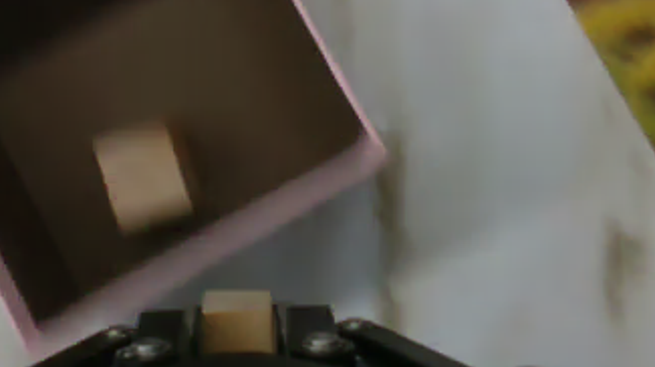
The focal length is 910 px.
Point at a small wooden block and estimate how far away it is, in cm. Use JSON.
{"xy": [146, 172], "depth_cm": 35.5}
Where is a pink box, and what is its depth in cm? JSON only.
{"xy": [91, 15], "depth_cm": 38.9}
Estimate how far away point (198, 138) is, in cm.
38.4
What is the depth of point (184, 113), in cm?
38.5
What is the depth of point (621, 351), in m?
0.37
